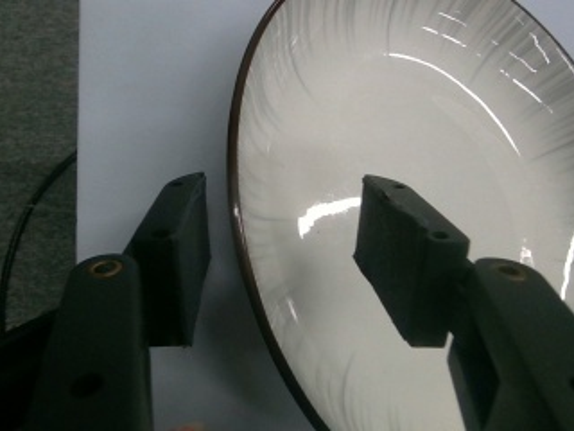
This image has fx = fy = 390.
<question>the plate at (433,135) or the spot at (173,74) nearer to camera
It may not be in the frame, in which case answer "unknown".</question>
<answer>The spot at (173,74)</answer>
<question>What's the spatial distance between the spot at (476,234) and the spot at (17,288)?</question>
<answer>Approx. 0.719 meters</answer>
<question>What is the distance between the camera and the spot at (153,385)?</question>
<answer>Approx. 0.098 meters</answer>
